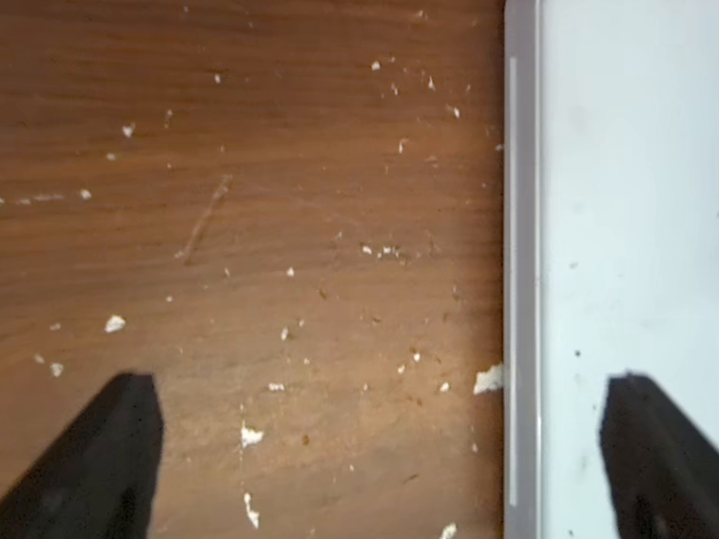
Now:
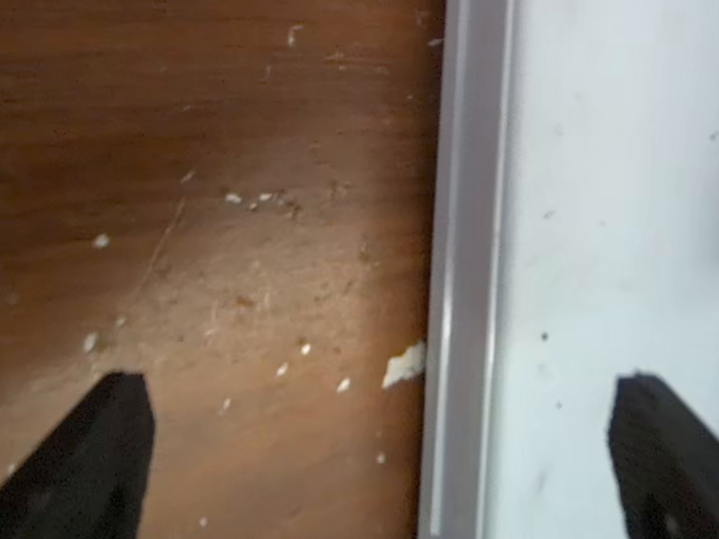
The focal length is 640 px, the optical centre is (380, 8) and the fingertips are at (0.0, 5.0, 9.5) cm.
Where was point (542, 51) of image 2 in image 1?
[562, 153]
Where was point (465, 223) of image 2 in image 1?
[521, 274]
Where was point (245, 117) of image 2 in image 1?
[373, 198]
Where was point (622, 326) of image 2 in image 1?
[646, 353]
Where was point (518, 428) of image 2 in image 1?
[561, 420]
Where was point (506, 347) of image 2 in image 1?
[548, 359]
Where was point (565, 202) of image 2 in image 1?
[587, 257]
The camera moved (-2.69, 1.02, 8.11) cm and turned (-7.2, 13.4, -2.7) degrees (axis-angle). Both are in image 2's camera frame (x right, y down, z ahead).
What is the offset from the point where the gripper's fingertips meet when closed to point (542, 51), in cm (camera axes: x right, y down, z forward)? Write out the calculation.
Same point in image 1: (562, 153)
Lens distortion: small
With the camera's turn undone = (562, 153) rotated by (7.2, -13.4, 2.7) degrees = (401, 71)
Parallax in x = 401 - 542 = -141 px
Pixels from centre = 401 - 380 = 21 px
Depth = (focal length × move right - pixels from centre × move ahead) / parallax = (640 × (-2.69) - 21 × 8.11) / (-141) = (-1721.6 - 170.31) / (-141) = -1891.91 / (-141) = 13.4 cm
Right of the camera = (x - centre x) × depth / focal length = (542 - 380) × 13.4 / 640 = 3.4 cm
Down from the camera = (y - centre y) × depth / focal length = (51 - 8) × 13.4 / 640 = 0.9 cm
Offset = (right, down, depth) - fingertips = (3.4, 0.9, 13.4) - (0.0, 5.0, 9.5) = (3.4, -4.1, 3.9) cm
Is that point where the fingertips would close? no
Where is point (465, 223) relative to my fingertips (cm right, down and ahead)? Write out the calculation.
Same point in image 1: (521, 274)
Lens distortion: small
With the camera's turn undone = (521, 274) rotated by (7.2, -13.4, 2.7) degrees = (356, 182)
Parallax in x = 356 - 465 = -109 px
Pixels from centre = 356 - 380 = -24 px
Depth = (focal length × move right - pixels from centre × move ahead) / parallax = (640 × (-2.69) - (-24) × 8.11) / (-109) = (-1721.6 - (-194.64)) / (-109) = -1526.96 / (-109) = 14.0 cm
Right of the camera ≈ 1.8 cm
Down from the camera ≈ 4.4 cm
Offset = (right, down, depth) - fingertips = (1.8, 4.4, 14.0) - (0.0, 5.0, 9.5) = (1.8, -0.6, 4.5) cm
Is that point where the fingertips would close? no
